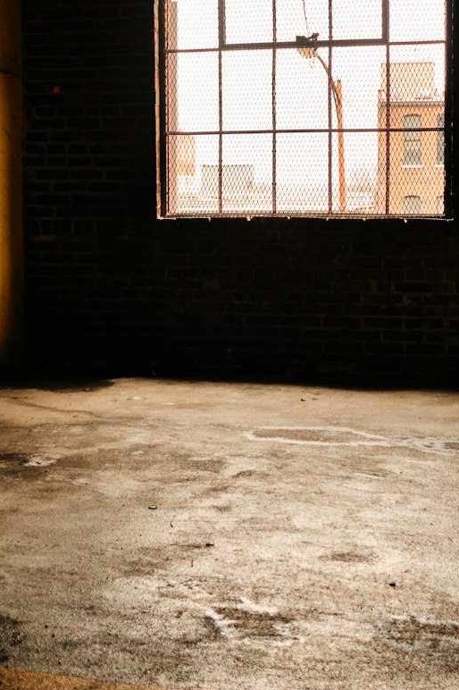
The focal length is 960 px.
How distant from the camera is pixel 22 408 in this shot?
17.3 feet

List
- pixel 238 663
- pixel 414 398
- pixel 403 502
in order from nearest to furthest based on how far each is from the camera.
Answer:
pixel 238 663 < pixel 403 502 < pixel 414 398

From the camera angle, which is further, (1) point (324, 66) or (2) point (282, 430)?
(1) point (324, 66)

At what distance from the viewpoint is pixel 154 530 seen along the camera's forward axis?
3.20 metres

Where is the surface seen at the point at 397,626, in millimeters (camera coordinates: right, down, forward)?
(426, 713, 2419)

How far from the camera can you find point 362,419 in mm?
4826

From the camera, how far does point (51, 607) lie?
2.60m

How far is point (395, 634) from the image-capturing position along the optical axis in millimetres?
2376

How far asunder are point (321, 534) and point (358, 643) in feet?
2.61

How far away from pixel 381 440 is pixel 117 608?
2086 mm

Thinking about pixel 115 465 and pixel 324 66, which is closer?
pixel 115 465

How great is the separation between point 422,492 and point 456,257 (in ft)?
8.09

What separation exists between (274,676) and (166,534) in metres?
1.04

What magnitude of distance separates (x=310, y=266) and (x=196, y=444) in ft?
6.44

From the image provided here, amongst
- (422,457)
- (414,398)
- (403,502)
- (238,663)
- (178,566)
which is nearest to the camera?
(238,663)

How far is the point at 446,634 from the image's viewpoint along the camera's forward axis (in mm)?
2370

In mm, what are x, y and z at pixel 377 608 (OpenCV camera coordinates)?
(391, 696, 2532)

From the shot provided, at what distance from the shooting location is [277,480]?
376cm

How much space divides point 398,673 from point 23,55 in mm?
5287

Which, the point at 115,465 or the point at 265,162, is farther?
the point at 265,162

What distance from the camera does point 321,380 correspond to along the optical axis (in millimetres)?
5925

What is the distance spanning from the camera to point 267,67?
595 centimetres

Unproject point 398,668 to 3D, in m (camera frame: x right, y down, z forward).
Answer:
(0.39, 0.74, 2.19)
